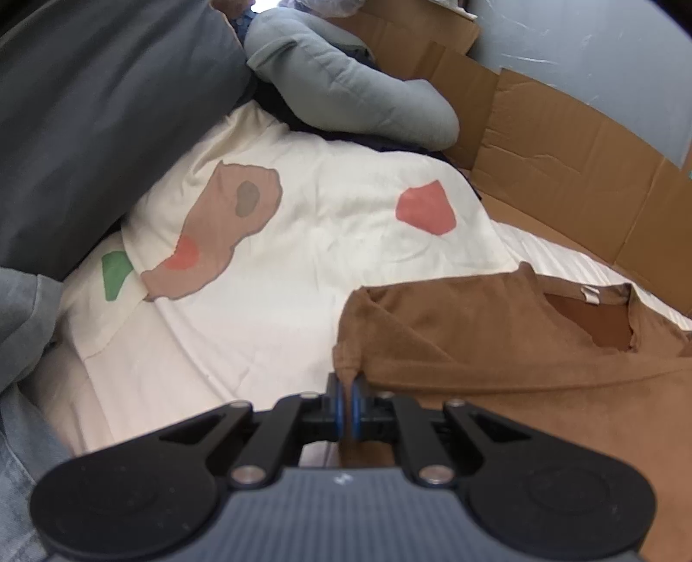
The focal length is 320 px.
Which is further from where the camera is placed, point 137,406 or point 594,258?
point 594,258

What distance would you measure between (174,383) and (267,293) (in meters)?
0.085

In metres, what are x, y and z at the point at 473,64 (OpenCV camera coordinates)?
(0.186, -0.340, 0.343)

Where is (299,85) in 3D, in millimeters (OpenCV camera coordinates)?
(-44, -206, 256)

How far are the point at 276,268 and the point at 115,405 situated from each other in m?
0.142

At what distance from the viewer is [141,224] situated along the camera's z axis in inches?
9.28

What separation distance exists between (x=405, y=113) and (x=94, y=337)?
0.332 metres

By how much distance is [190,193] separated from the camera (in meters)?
0.238

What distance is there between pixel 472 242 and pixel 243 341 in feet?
0.706

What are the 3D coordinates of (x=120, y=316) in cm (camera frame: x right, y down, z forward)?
(-15.8, 1.1, 18.6)

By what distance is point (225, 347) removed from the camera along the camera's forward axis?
7.01 inches

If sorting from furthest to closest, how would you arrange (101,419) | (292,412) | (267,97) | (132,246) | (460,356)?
(267,97) → (132,246) → (460,356) → (101,419) → (292,412)

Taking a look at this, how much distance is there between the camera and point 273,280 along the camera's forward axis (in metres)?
0.217

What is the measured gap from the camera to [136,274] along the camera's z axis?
0.210 m

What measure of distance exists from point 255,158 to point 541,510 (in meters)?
0.297

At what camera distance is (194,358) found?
0.556 feet

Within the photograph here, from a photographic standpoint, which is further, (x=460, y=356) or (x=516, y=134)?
(x=516, y=134)

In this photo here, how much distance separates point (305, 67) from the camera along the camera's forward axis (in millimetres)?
242

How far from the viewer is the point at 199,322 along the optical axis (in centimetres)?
18.8

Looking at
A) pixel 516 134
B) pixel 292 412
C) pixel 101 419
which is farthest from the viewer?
pixel 516 134

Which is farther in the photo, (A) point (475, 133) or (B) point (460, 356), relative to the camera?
(A) point (475, 133)

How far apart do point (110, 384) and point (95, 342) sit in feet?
0.135

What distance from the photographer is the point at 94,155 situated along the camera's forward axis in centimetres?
16.9
